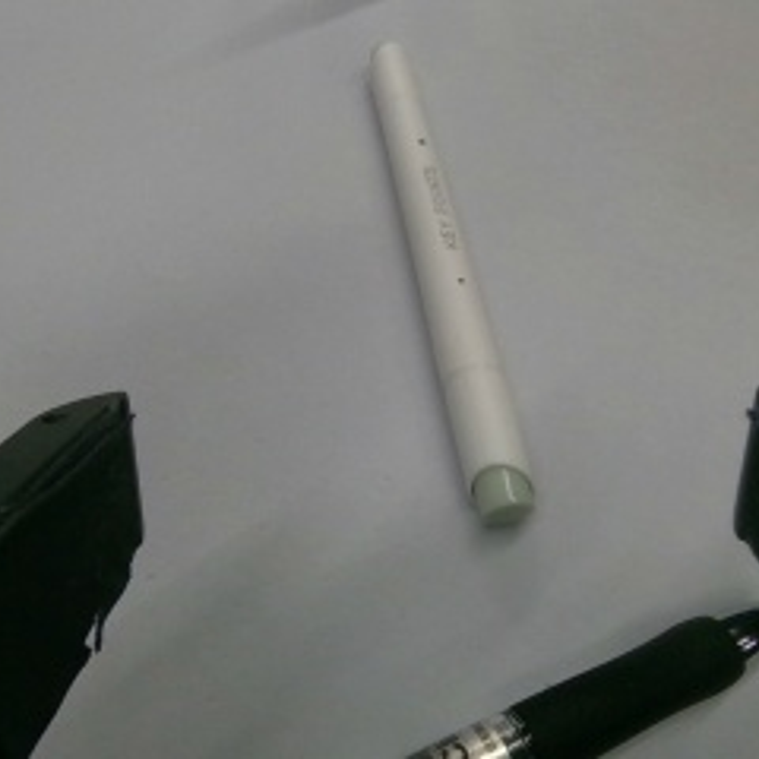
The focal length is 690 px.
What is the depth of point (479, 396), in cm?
13.4
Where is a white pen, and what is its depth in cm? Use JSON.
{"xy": [482, 409], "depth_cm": 13.2}
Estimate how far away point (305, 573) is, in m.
0.124
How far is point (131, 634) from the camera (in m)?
0.117
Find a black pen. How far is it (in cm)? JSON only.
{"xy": [570, 722], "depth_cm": 10.3}
